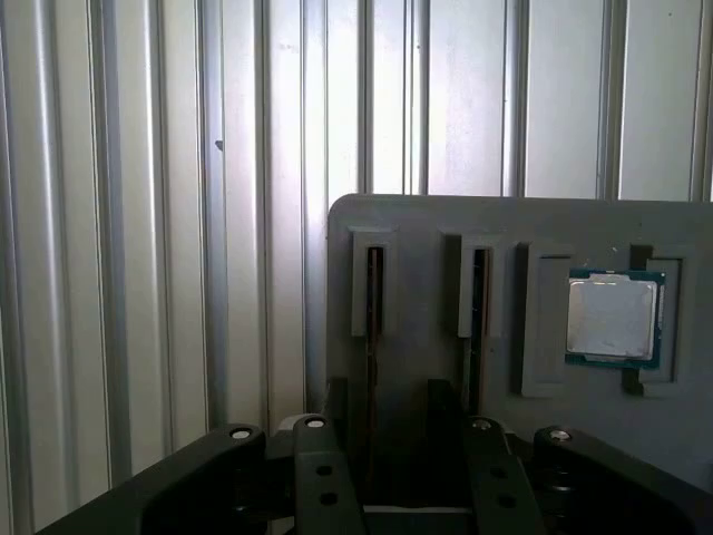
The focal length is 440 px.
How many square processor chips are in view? Just one
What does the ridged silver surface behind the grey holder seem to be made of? Metal, probably aluminium
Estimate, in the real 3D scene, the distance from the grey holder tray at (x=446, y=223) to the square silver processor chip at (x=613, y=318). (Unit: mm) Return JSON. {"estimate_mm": 72}
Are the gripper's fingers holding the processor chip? No, the chip is sitting in the grey holder, away from the fingers.
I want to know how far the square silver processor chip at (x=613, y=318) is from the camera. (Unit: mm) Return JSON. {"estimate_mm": 164}
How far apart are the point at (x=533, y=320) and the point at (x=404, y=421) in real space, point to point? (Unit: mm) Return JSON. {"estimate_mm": 63}
